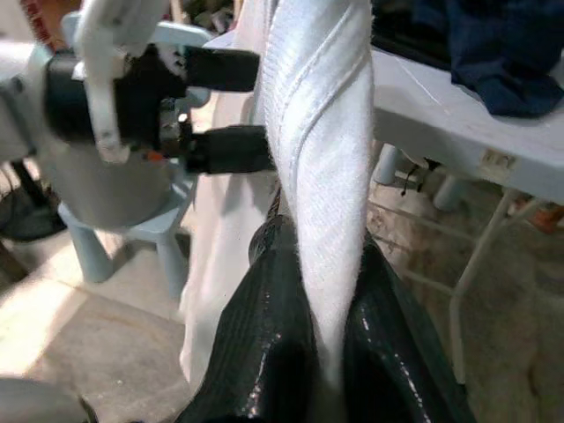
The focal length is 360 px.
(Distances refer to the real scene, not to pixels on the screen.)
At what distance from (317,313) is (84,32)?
6.07 inches

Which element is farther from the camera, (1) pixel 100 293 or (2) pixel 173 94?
(1) pixel 100 293

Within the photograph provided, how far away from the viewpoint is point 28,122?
205 mm

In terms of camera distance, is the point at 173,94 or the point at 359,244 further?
the point at 173,94

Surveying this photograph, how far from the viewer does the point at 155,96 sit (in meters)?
0.19

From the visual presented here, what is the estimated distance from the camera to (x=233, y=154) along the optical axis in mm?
198

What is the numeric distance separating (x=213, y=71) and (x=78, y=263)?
3.650ft

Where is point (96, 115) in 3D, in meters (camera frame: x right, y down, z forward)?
(-0.092, -0.045, 0.178)

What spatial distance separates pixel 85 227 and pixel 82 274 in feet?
0.75

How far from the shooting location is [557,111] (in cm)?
42.7

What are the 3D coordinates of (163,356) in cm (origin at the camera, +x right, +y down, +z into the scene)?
(-30.8, 39.2, 93.4)

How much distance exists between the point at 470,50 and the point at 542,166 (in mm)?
172

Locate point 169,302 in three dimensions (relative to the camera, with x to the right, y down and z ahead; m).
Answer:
(-0.322, 0.277, 1.033)

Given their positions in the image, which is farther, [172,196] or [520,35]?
[172,196]

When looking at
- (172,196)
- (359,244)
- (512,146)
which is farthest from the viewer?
(172,196)

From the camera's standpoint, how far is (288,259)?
0.07 m

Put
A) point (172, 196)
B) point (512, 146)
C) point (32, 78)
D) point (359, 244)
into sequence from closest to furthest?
point (359, 244)
point (32, 78)
point (512, 146)
point (172, 196)

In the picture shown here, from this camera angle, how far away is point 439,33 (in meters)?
0.48

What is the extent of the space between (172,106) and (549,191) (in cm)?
39.3

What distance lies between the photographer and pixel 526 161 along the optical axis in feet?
1.22

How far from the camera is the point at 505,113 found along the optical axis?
1.350ft

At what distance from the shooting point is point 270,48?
6.9 cm

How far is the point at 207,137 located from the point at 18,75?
104mm
